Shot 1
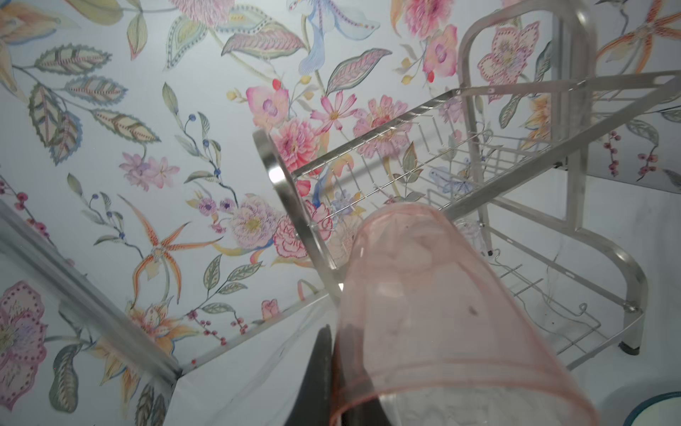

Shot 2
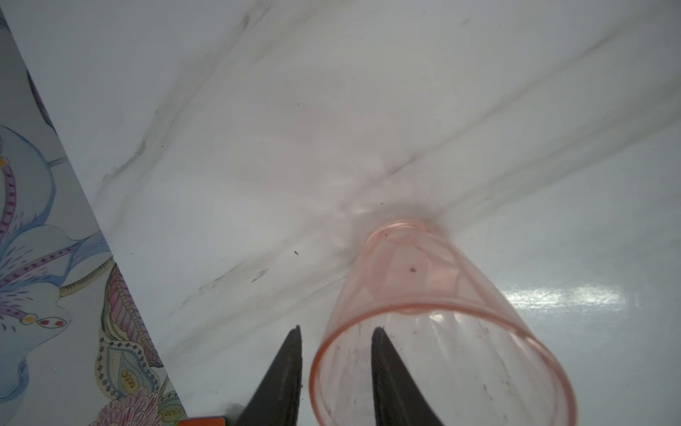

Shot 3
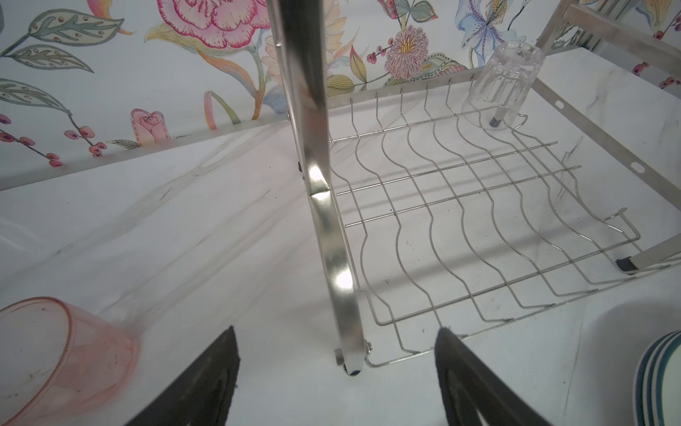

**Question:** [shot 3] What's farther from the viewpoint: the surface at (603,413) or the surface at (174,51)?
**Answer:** The surface at (174,51).

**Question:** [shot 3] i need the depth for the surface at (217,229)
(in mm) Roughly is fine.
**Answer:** About 286 millimetres.

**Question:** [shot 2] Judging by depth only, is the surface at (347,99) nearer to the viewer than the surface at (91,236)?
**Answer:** Yes.

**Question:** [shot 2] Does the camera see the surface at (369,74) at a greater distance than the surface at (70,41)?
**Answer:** No.

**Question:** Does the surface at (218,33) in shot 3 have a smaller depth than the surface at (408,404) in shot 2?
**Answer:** No.

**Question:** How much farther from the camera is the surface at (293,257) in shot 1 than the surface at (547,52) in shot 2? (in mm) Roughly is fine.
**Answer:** 511 millimetres.

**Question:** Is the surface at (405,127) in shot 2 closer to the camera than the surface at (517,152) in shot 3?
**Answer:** Yes.

